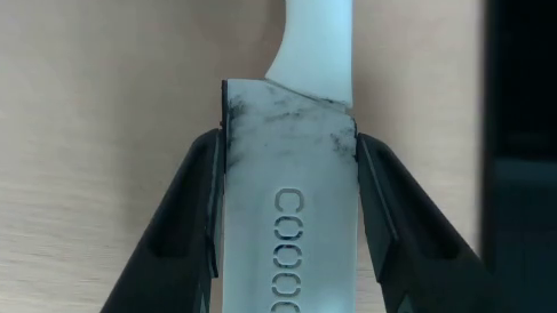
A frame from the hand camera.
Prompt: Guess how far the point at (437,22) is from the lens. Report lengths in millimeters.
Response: About 185 millimeters.

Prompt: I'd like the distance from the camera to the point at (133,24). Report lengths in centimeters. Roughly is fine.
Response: That's 17 centimeters.

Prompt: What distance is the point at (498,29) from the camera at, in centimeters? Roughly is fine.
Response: Estimated at 19 centimeters.

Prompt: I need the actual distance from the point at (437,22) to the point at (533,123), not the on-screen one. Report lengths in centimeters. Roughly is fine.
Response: 7 centimeters

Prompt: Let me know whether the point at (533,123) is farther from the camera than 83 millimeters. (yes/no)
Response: yes

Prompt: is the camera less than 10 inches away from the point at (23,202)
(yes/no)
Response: yes

